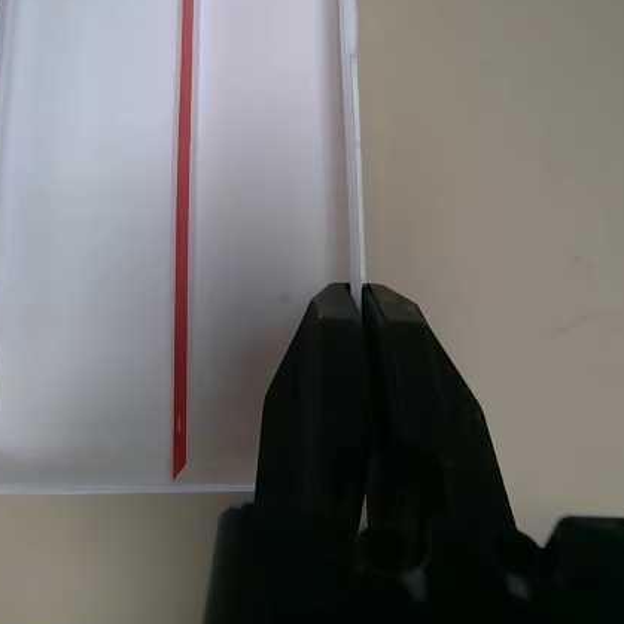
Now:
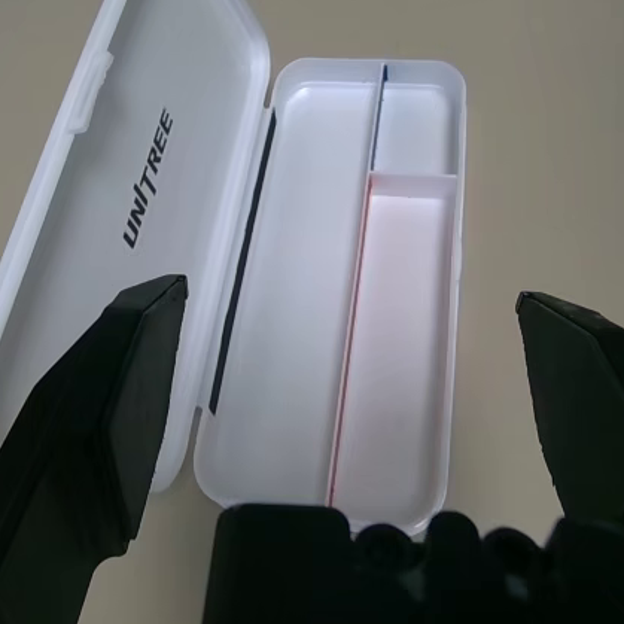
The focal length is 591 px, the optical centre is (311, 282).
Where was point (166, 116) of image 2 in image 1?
out of view
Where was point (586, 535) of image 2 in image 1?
on the gripper
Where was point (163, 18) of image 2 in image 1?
out of view
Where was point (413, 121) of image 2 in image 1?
out of view
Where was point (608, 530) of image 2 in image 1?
on the gripper
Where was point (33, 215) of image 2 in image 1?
out of view
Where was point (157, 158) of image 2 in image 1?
out of view
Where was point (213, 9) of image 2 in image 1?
out of view
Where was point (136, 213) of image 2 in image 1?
out of view
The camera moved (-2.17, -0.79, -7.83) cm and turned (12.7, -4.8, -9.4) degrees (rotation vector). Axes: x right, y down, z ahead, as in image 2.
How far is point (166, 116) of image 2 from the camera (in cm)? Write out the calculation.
Same point in image 1: out of view, so can't triangulate
Estimated depth ≈ 20.9 cm
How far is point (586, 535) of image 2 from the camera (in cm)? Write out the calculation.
Same point in image 1: it moves with the camera, so can't triangulate
Estimated depth ≈ 6.3 cm
